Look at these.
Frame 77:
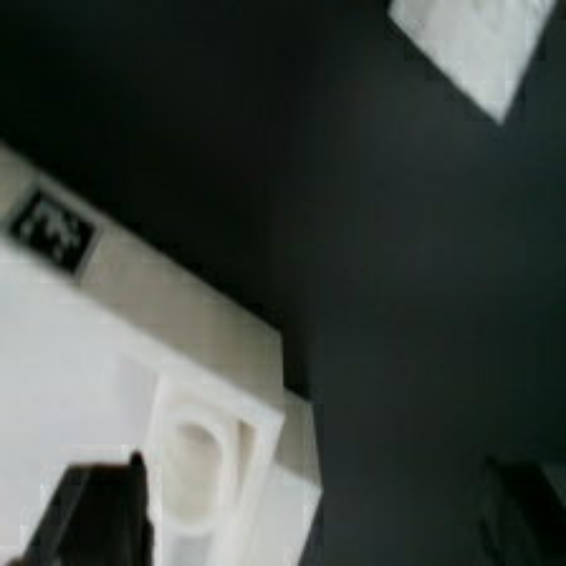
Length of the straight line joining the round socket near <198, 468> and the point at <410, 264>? ~9.4 cm
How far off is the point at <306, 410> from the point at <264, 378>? ~3.4 cm
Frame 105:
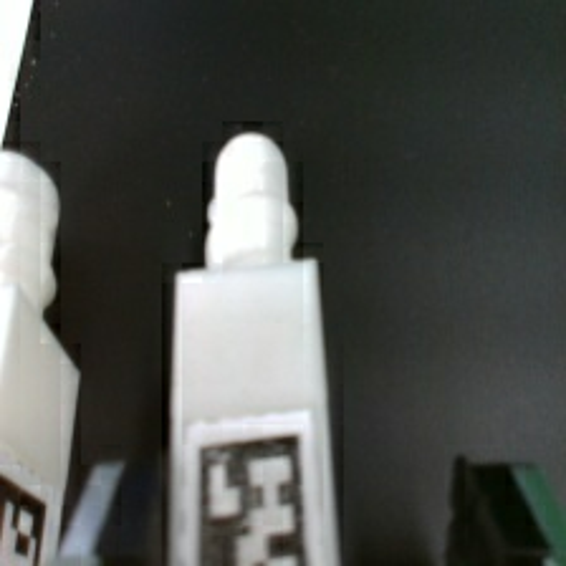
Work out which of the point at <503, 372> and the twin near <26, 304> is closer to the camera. The twin near <26, 304>
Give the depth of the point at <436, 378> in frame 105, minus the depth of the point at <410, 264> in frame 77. -4.9 cm
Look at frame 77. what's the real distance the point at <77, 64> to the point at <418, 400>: ~15.2 cm
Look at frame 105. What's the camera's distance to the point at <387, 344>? ~11.3 cm
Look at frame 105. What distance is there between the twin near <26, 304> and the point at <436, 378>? ~10.1 cm
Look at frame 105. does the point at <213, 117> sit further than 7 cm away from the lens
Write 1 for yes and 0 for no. 1
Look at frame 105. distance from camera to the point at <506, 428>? ~10.6 cm
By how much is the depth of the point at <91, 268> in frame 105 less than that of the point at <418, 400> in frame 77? 5.6 cm
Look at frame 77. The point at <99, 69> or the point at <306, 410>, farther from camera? The point at <306, 410>
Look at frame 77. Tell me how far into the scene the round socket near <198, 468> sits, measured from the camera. ~15.2 cm
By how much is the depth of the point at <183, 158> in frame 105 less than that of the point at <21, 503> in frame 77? 4.4 cm
